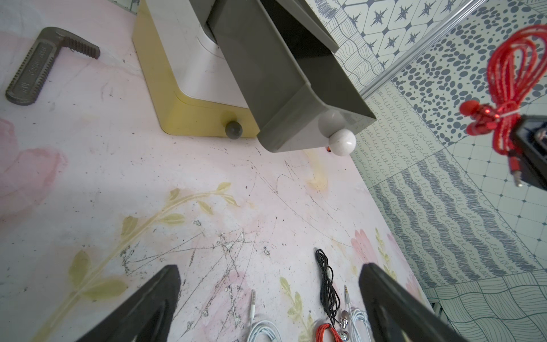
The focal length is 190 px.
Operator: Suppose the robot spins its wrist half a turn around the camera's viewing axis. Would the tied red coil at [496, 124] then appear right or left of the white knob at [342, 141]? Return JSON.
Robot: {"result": "left"}
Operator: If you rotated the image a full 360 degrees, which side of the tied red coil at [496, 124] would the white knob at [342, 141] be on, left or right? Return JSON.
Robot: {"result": "left"}
